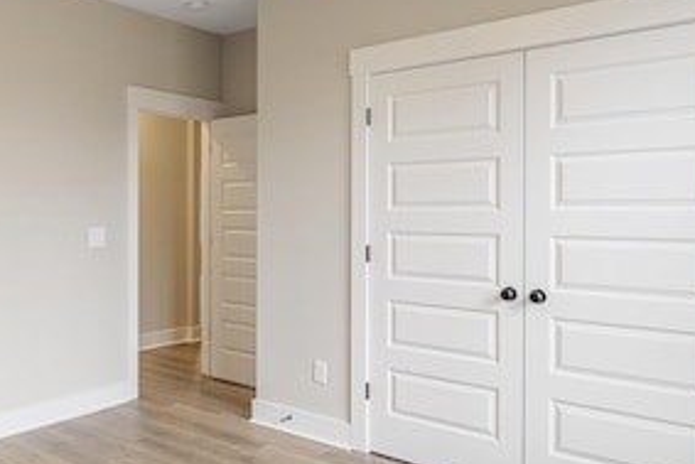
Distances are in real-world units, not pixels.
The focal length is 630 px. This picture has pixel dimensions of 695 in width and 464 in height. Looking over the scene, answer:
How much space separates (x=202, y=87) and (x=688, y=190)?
3238 millimetres

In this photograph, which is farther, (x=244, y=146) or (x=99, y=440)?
(x=244, y=146)

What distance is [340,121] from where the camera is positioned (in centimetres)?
368

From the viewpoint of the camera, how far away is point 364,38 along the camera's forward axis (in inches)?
141

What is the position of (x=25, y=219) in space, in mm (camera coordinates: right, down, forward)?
(-1961, -71, 3505)

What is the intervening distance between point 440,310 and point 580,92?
120cm

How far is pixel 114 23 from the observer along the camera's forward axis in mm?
4062

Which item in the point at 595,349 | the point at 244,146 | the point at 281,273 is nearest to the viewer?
the point at 595,349

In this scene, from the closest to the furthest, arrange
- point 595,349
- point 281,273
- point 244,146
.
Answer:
point 595,349 < point 281,273 < point 244,146

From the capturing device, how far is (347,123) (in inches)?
144

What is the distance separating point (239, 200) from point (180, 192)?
1664 mm

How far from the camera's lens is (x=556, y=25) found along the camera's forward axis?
311 centimetres

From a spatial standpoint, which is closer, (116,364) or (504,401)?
(504,401)

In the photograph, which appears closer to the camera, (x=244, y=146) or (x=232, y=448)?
(x=232, y=448)

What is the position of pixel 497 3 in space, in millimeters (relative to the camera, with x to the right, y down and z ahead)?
(648, -1083, 3255)

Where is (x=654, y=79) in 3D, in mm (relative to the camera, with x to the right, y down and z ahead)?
(1166, -622, 2970)

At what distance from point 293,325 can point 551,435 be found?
1426mm

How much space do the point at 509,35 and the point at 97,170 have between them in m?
2.54

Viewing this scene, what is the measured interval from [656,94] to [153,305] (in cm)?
454

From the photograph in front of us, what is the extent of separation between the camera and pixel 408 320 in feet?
11.6

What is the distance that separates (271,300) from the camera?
3.97 m

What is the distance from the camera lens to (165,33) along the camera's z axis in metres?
4.49

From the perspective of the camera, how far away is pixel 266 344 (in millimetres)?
3995
